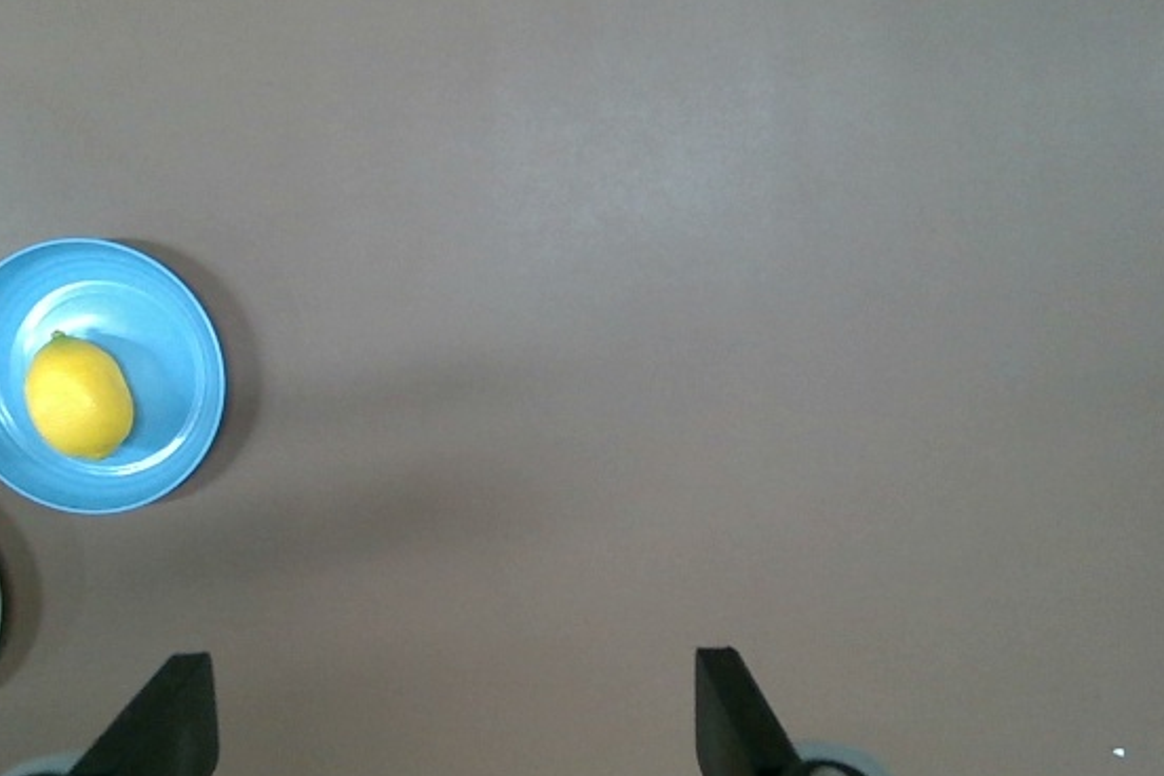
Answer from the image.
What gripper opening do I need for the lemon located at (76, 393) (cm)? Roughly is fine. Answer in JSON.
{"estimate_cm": 8}
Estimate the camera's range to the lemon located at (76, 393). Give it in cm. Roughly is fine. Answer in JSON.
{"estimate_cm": 54}
